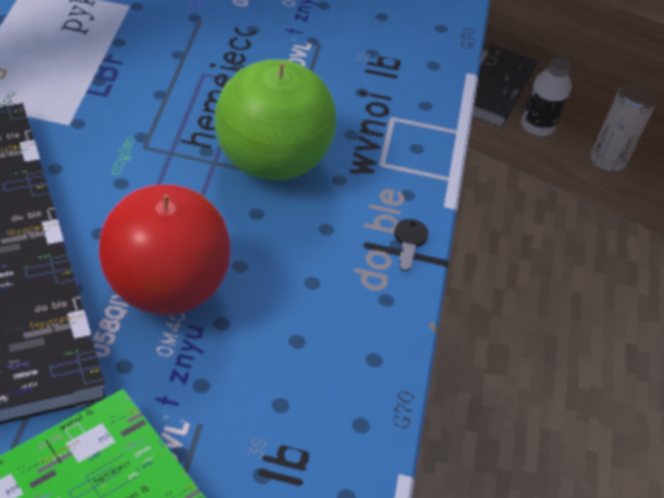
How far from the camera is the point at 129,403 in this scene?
1.900ft

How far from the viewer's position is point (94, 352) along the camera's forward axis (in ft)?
1.968

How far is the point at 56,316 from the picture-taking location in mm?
613

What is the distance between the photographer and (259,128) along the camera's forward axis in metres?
0.676

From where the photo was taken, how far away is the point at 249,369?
0.626 m

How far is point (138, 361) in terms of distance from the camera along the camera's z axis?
2.031 feet

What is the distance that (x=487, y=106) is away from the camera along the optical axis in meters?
1.699
